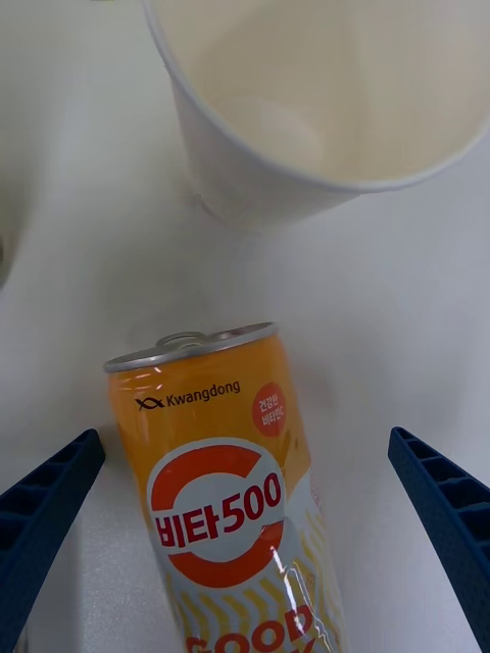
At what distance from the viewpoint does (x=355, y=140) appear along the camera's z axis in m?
0.131

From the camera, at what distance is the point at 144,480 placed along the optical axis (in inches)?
3.92

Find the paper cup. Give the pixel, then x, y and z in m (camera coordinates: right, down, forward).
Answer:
(327, 102), at (0.029, -0.077, 0.137)

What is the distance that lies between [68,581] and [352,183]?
156 millimetres

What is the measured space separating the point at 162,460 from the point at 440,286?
5.15 inches

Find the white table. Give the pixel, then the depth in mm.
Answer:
(91, 255), 140 mm

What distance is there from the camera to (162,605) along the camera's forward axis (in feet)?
0.474

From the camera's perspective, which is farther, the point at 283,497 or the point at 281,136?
the point at 281,136

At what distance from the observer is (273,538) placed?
0.098 meters

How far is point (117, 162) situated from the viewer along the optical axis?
0.465 ft

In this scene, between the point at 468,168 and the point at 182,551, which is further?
the point at 468,168

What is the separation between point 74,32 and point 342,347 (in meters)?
0.150

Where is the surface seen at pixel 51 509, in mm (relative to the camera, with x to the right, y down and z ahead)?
(-51, 48, 105)

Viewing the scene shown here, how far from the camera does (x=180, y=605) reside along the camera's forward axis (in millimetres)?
99

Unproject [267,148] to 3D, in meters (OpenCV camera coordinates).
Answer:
(0.009, -0.067, 0.149)

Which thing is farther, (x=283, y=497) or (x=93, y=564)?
(x=93, y=564)

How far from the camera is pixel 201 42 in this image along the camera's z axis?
0.355 ft

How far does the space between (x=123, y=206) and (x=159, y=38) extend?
8.4 cm

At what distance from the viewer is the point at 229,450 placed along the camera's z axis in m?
0.095
